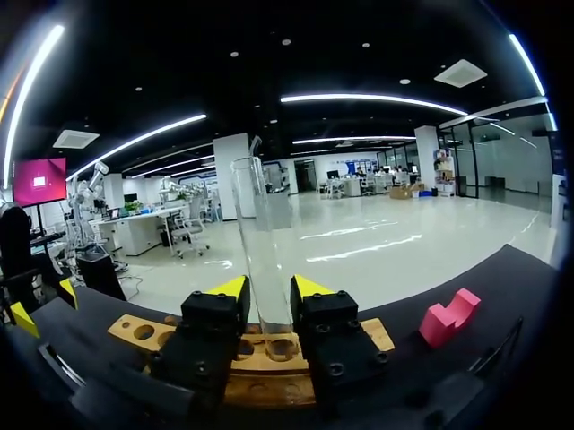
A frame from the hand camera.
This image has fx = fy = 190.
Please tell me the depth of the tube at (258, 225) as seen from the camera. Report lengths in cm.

Looks like 9.5 cm.

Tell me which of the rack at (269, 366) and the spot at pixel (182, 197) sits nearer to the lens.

Should be the rack at (269, 366).

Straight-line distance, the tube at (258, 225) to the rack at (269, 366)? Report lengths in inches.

Estimated: 3.6 in.

